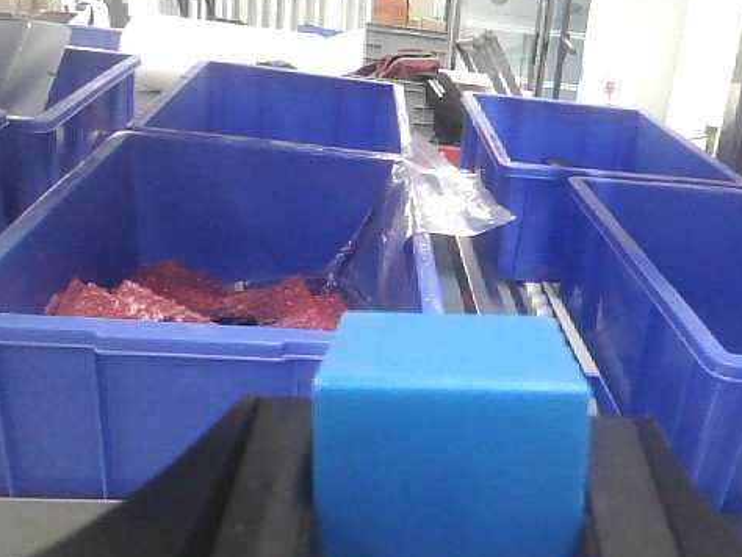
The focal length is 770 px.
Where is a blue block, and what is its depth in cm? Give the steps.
Position in the image: (451, 454)
Edges: (313, 471), (585, 478)
Apparent span = √((585 - 313)² + (478 - 471)²) = 272 px
Actual span ≈ 3.3 cm
Distance from the camera = focal length · actual span / apparent span = 770 · 3.3 / 272 = 9.3 cm
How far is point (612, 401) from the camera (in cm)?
83.0
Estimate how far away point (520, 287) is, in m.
1.079
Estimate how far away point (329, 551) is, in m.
0.099
